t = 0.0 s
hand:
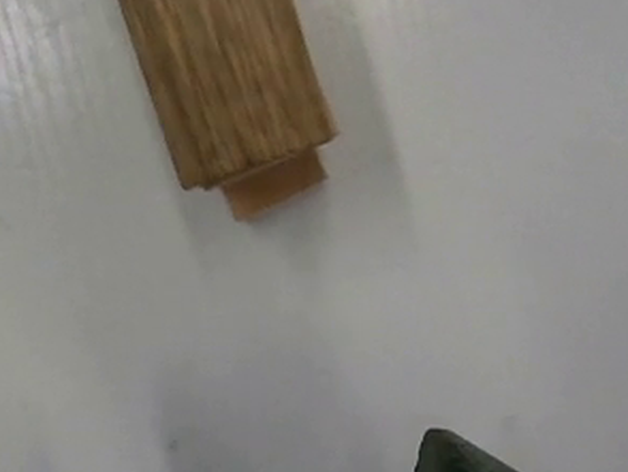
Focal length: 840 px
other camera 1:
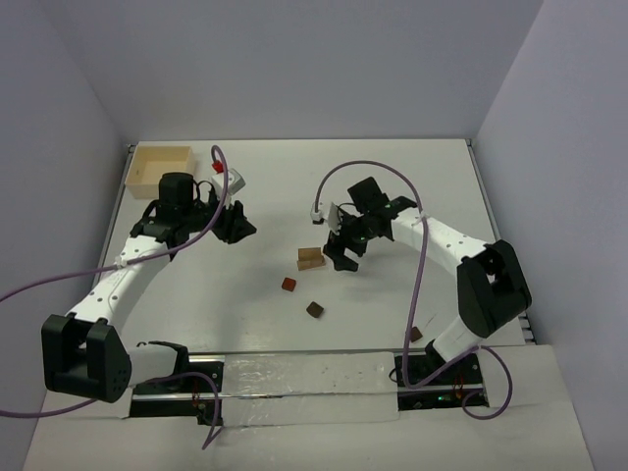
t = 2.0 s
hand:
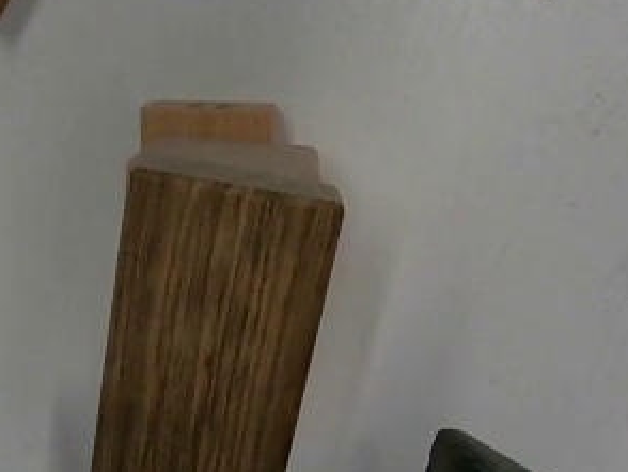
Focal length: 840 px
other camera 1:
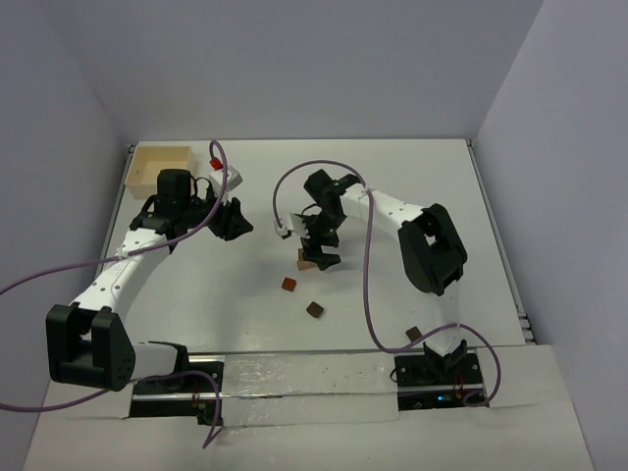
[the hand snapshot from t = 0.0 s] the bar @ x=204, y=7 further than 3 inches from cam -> yes
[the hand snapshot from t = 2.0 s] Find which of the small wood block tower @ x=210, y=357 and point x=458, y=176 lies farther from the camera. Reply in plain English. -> Point x=458, y=176.
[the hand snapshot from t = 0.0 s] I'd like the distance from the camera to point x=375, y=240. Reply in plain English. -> I'd say 8.6 inches.
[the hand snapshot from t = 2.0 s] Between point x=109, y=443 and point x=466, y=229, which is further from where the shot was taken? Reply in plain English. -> My answer is point x=466, y=229.
